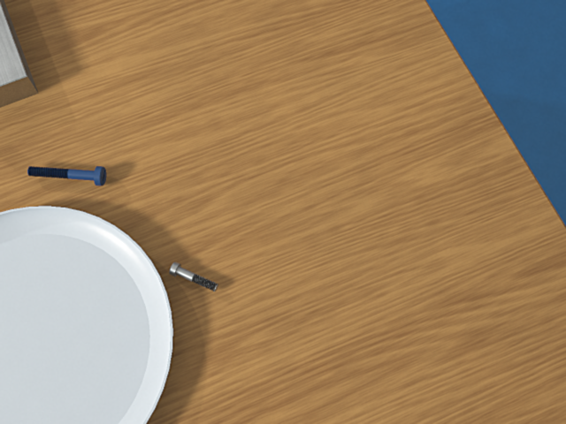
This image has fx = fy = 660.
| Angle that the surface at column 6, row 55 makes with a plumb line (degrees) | 90 |
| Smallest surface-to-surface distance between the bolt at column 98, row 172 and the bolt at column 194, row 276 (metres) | 0.064 |
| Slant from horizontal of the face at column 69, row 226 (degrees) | 25 |
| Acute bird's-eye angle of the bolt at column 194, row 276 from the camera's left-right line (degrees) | 25 |
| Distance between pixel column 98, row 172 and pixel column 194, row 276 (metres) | 0.082 |
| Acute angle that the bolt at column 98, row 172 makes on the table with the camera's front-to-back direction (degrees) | 85 |
